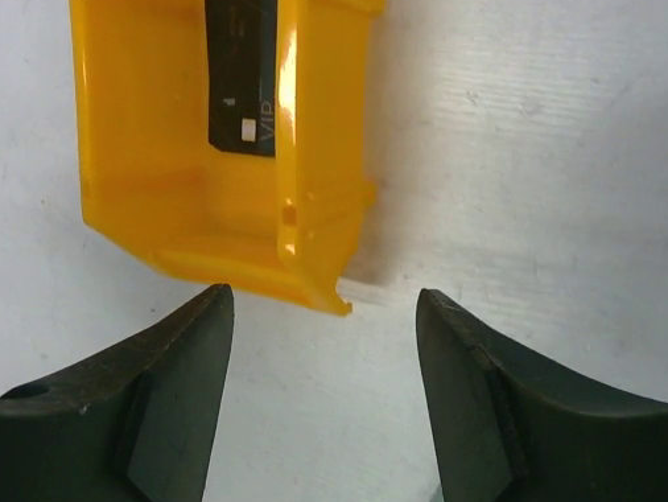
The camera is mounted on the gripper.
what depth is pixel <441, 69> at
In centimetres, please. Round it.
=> 23
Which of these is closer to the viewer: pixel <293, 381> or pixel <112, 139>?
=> pixel <112, 139>
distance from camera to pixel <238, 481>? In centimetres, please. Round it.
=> 35
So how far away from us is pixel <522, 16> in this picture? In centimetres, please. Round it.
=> 21
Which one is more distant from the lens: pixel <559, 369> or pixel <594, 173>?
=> pixel <594, 173>
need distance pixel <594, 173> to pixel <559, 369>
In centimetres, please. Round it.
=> 15
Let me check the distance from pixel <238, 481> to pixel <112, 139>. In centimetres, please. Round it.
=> 23
